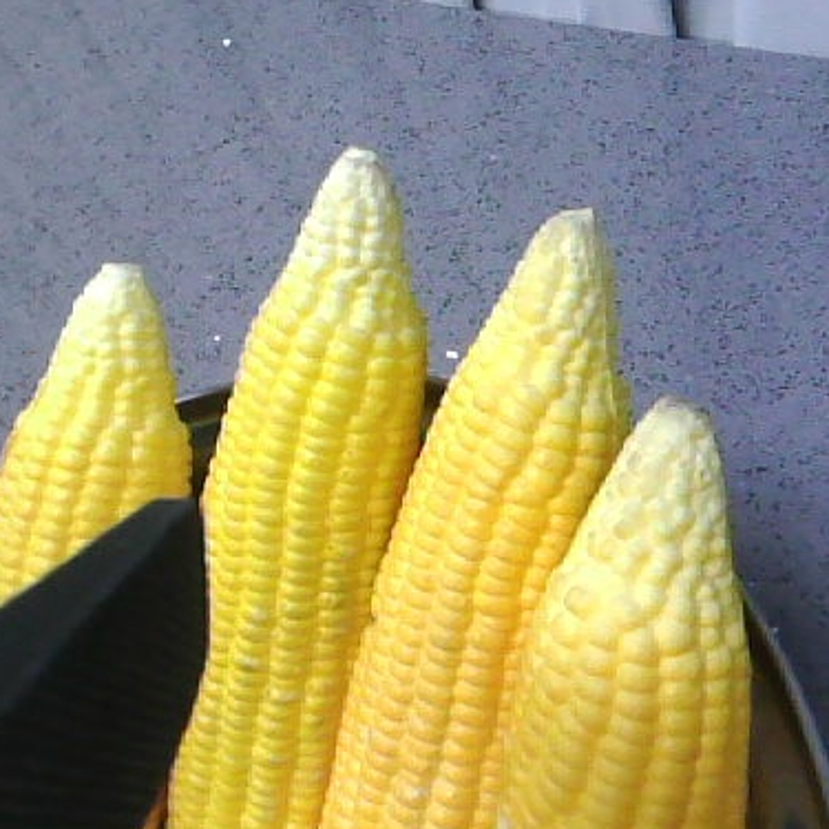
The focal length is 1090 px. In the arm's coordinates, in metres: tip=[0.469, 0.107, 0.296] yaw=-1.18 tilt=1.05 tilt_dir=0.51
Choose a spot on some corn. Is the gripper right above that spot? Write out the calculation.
Corn: pixel (319, 438)
Where the gripper would land: (637, 778)
Offset right in the image ≈ -0.059 m
Offset up in the image ≈ 0.066 m
Image right, in the arm's axes = (cos(yaw), sin(yaw)) = (cos(-1.18), sin(-1.18)) = (0.381, -0.925)
Image up, in the arm's axes = (-sin(yaw), cos(yaw)) = (0.925, 0.381)
Move = offset right × image right + offset up × image up = -0.059 × (0.381, -0.925) + 0.066 × (0.925, 0.381) = (0.039, 0.080) m
Target = tip + move = (0.469, 0.107) + (0.039, 0.080) = (0.508, 0.187) m
Distance to move = √(0.039² + 0.080²) = 0.089 m
Lined up (within 0.02 m)? 0.089 ≥ 0.02, so no
